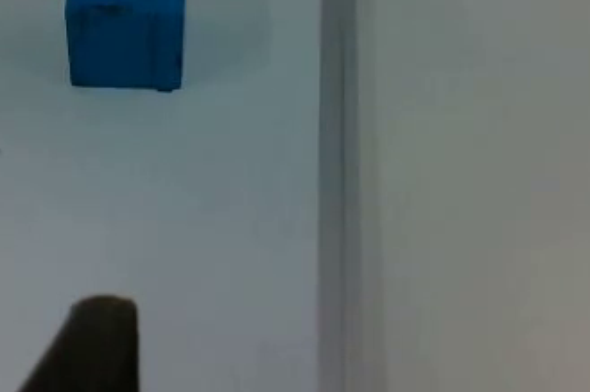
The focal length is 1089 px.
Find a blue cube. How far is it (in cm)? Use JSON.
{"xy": [128, 11], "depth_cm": 44.8}
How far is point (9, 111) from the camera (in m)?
0.476
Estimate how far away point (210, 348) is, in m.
0.403
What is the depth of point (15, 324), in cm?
41.0
